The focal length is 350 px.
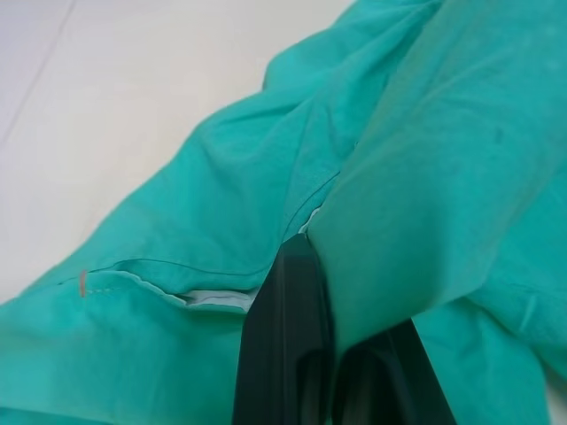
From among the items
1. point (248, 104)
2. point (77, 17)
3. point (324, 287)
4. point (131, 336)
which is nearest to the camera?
point (324, 287)

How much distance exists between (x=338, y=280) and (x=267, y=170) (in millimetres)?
72

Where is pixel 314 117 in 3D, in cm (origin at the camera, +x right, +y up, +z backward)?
(1.2, 3.8, -13.8)

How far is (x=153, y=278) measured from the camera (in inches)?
4.75

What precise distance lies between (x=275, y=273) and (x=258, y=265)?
0.05m

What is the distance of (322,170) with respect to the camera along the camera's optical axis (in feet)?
0.41

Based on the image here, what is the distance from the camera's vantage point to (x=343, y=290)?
6.7 centimetres

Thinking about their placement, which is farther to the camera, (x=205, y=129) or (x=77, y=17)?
(x=77, y=17)

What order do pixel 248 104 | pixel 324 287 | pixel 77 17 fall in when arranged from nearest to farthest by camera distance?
pixel 324 287, pixel 248 104, pixel 77 17

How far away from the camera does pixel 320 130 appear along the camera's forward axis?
0.13 m

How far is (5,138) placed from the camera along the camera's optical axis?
21.0 centimetres

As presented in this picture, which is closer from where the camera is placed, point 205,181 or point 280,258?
point 280,258

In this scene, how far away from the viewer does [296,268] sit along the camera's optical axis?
67mm

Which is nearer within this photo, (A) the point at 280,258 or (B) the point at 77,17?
(A) the point at 280,258

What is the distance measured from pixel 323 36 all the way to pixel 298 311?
15.8 cm

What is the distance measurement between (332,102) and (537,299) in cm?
10.0

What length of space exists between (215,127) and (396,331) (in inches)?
4.83

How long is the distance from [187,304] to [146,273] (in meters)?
0.02

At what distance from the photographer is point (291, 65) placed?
0.17m

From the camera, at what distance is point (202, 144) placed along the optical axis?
155mm

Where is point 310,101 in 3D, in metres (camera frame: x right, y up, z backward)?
(0.011, 0.047, -0.145)

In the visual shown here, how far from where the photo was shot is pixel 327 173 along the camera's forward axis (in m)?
0.12

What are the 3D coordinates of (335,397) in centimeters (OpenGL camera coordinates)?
(0.9, -3.4, -6.4)
